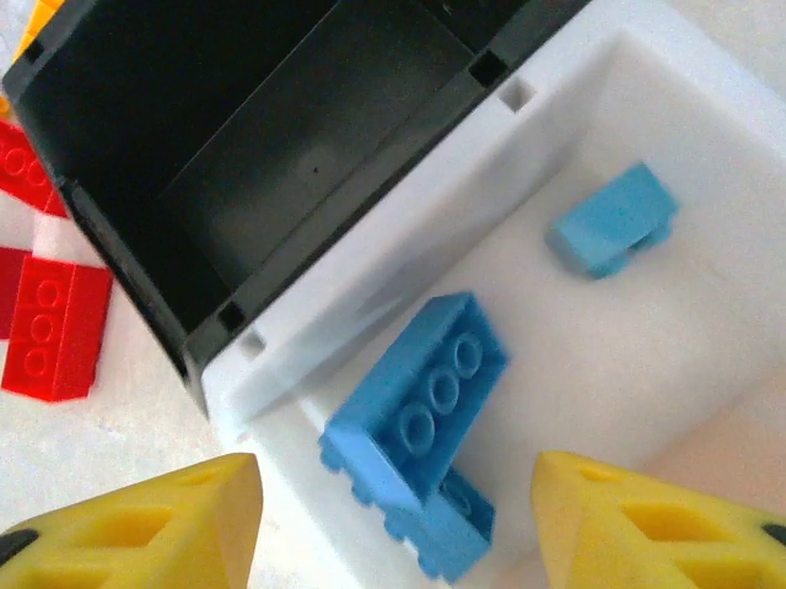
If the blue brick seen at 397,432 tows the blue lego seen at 623,220 behind it, which way is the pair heading in the image, right or left?
left
Using pixel coordinates with the origin at the top-left corner, does the blue lego seen at 623,220 have a larger x value than the blue brick seen at 397,432?
yes
